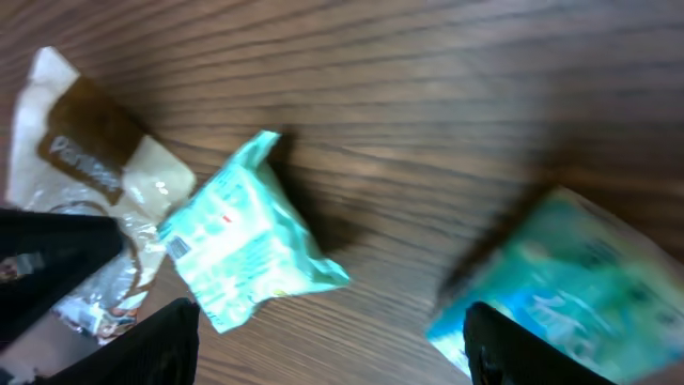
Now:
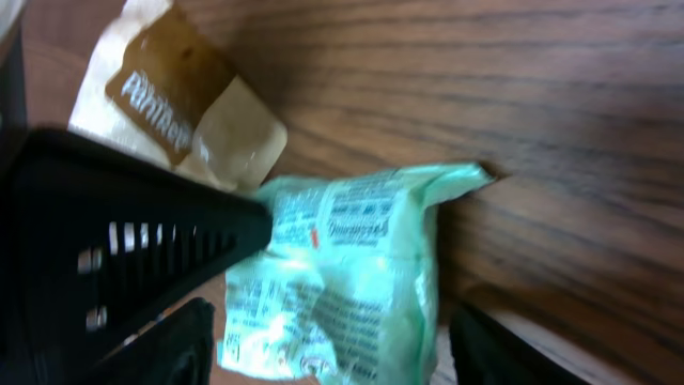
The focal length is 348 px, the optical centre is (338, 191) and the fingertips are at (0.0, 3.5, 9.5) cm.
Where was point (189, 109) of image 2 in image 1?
[113, 162]
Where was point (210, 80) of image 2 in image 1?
[126, 138]
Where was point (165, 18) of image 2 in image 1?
[74, 87]
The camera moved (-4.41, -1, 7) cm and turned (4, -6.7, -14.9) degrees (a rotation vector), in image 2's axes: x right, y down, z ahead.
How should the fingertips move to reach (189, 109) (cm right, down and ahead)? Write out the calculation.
Same point in image 1: (113, 162)
Lens distortion: too large to triangulate
Estimated depth ≈ 17.8 cm
Right of the camera = (x − centre x) × depth ÷ focal length = (189 − 338) × 17.8 ÷ 348 = -7.6 cm
Down from the camera = (y − centre y) × depth ÷ focal length = (109 − 191) × 17.8 ÷ 348 = -4.2 cm
Offset = (right, down, depth) − fingertips = (-7.6, -4.2, 17.8) − (0.0, 3.5, 9.5) = (-7.6, -7.7, 8.3) cm
Between the fingers? no
